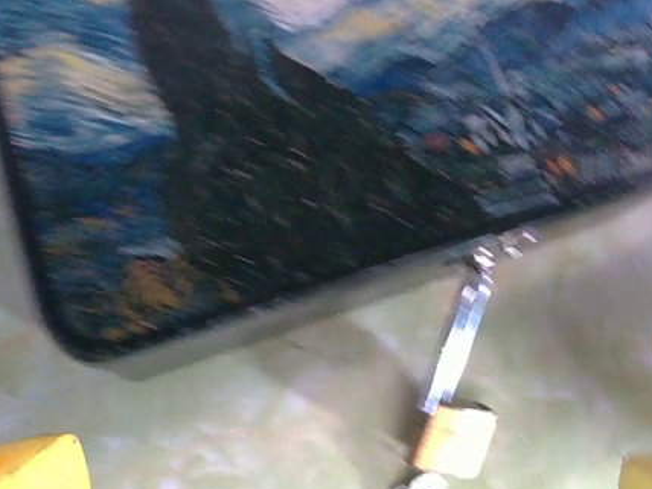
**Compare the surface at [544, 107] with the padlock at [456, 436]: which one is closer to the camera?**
The surface at [544, 107]

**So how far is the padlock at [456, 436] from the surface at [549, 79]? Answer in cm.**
13.4 cm

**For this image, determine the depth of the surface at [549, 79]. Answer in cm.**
18.6 cm

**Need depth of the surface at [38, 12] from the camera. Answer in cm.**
15.8 cm

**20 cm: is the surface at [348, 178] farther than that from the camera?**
No

